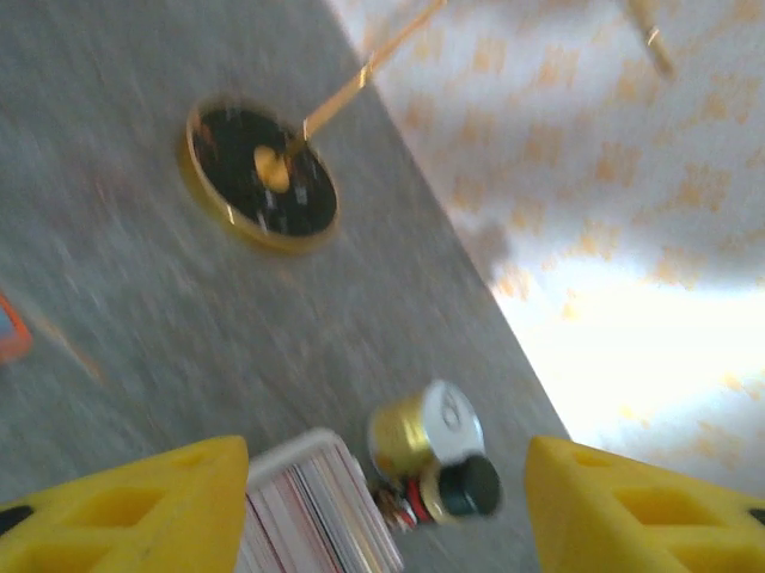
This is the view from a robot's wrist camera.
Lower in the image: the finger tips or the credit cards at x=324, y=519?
The credit cards at x=324, y=519.

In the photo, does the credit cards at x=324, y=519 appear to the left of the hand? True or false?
True.

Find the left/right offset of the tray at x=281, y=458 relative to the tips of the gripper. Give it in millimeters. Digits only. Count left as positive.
61

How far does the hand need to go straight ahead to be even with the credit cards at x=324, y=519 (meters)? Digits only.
0.107

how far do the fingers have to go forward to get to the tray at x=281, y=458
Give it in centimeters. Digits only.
12.8

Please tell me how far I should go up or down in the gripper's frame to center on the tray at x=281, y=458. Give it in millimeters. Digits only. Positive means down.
137

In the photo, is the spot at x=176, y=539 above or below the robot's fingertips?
Below.

